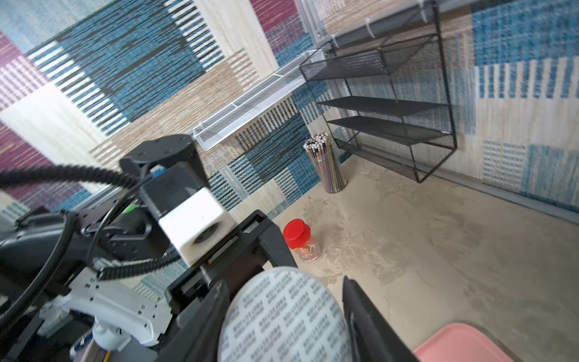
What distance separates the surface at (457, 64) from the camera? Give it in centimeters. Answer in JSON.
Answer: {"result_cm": 40.3}
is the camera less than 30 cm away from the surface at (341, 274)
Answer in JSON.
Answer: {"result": false}
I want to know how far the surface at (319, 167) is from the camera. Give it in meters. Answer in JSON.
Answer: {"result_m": 0.669}
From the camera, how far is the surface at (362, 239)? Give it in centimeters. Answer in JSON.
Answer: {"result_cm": 52.7}
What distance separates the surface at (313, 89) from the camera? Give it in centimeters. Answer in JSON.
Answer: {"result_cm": 74.5}
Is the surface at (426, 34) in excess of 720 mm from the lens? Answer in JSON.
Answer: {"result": false}
